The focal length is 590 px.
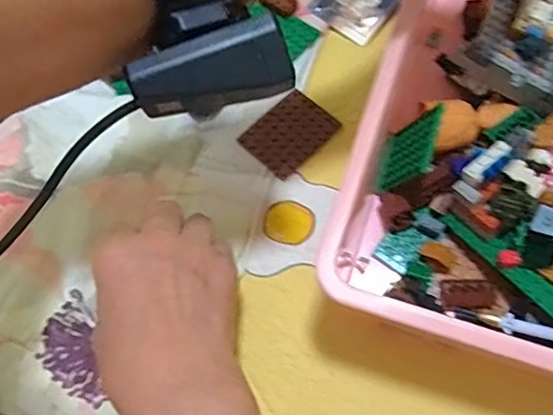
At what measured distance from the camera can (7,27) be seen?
218 millimetres

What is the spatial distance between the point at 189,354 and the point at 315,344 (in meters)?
0.107

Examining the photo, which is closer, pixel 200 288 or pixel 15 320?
pixel 200 288

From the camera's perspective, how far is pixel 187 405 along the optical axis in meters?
0.270

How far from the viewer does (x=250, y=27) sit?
0.249m

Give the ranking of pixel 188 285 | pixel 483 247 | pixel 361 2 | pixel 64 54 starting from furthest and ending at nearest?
pixel 361 2 > pixel 483 247 > pixel 188 285 > pixel 64 54

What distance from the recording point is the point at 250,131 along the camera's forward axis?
42.5 centimetres

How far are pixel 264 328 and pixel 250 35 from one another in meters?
0.193

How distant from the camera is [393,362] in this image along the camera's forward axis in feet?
1.184

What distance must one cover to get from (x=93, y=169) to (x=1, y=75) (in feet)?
0.624

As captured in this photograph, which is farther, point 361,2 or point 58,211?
point 361,2

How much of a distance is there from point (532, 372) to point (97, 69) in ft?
0.974

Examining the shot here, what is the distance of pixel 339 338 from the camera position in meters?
0.366

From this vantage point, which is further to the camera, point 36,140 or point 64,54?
point 36,140

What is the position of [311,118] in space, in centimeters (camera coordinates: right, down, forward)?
(2.6, -6.6, 43.2)

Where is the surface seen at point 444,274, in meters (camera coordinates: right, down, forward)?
(0.107, 0.042, 0.372)

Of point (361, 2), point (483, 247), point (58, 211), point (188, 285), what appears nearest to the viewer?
point (188, 285)

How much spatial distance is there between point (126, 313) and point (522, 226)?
23.1 cm

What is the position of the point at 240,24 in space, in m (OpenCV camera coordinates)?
(-0.015, -0.079, 0.250)

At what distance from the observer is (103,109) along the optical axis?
45.1 cm

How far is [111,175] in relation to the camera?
1.364 ft

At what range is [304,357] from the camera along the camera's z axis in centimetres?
36.3

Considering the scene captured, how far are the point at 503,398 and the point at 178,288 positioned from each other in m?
0.204
